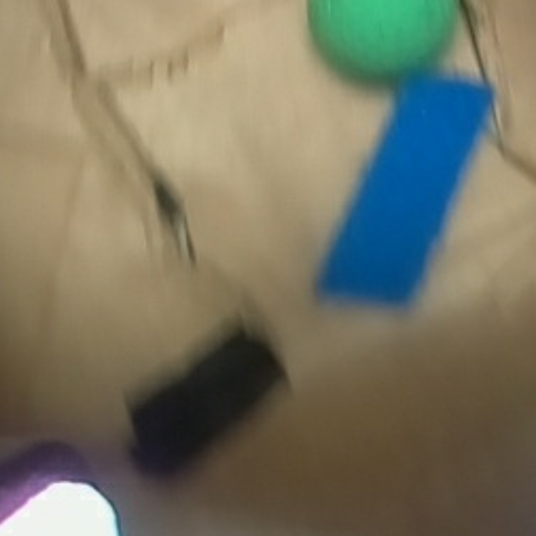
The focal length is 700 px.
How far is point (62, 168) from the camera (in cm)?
20.0
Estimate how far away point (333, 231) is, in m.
0.212
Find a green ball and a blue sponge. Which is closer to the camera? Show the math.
Green ball: pixel (380, 1), depth: about 17.1 cm
Blue sponge: pixel (407, 187), depth: about 19.6 cm
Compare the depths: 17.1 < 19.6
Closer to the camera: green ball
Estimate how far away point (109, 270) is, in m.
0.206
